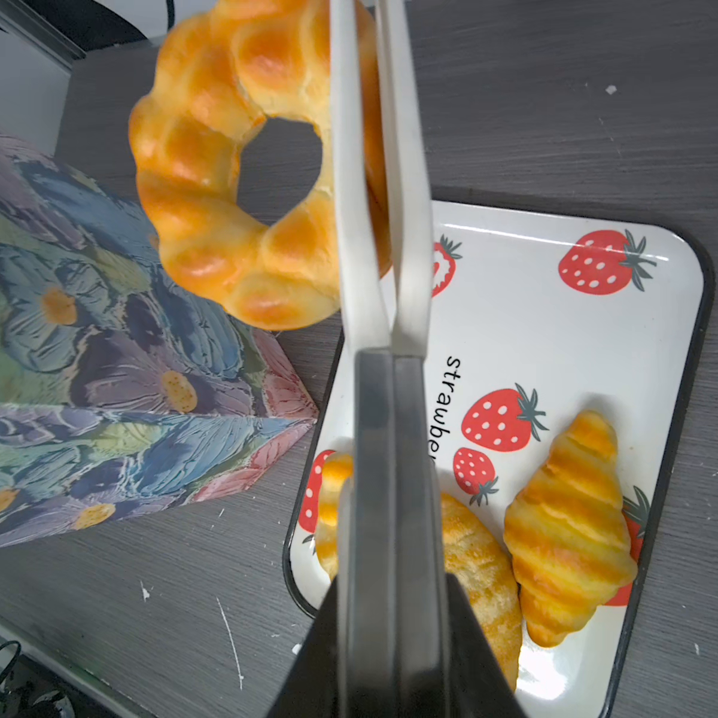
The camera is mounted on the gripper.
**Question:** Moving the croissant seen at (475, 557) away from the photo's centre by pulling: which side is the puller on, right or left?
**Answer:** right

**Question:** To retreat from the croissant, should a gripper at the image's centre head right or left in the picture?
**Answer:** left

